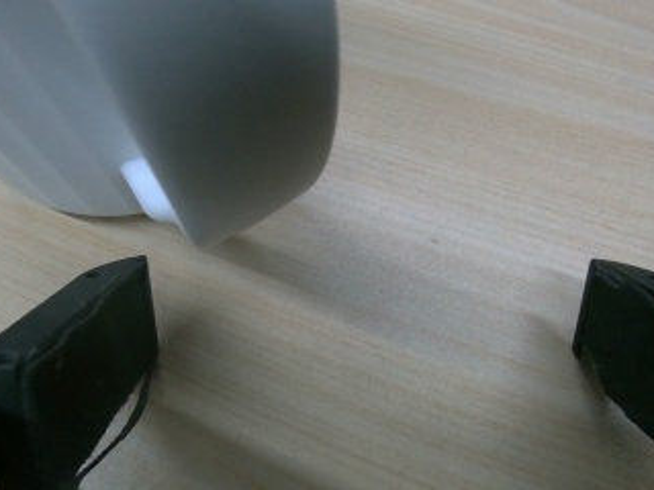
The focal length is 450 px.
distance from camera to the spot at pixel (481,184)?
A: 6.8 centimeters
B: 12.0 centimeters
B: 12.0 centimeters
Give me the range from the camera to the mug at pixel (125,92).
A: 3.4 centimeters
B: 6.5 centimeters
A: 3.4 centimeters
Which one is closer up, the spot at pixel (587,78) or the spot at pixel (605,227)?
A: the spot at pixel (605,227)
B: the spot at pixel (587,78)
A: the spot at pixel (605,227)
